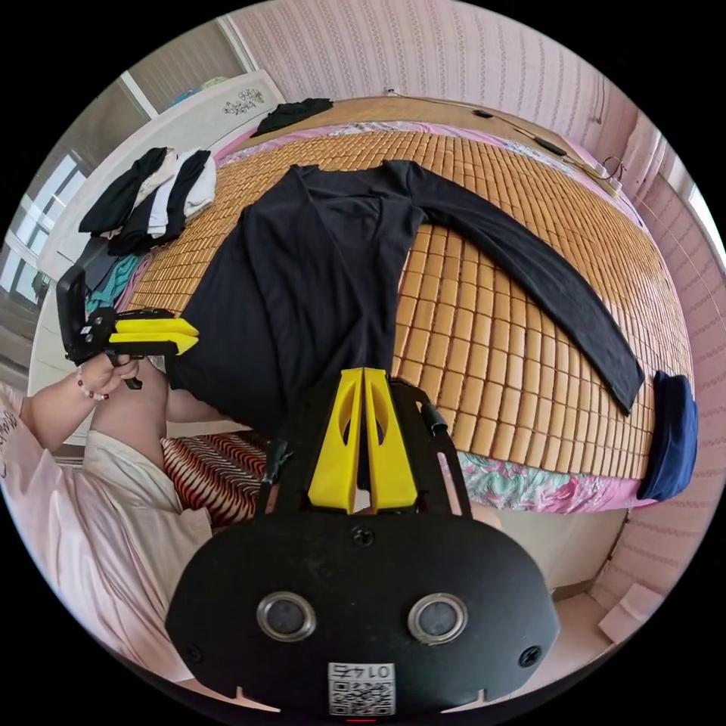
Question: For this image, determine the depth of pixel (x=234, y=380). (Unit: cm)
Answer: 29.3 centimetres.

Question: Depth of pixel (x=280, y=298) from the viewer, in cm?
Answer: 29.7 centimetres.

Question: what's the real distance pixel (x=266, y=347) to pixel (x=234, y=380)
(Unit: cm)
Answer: 7.7 centimetres.

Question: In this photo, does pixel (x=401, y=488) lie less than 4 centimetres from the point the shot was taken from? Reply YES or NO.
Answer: NO.

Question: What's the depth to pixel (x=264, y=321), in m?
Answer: 0.297 metres.

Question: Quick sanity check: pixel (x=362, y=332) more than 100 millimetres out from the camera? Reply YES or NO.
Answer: YES.

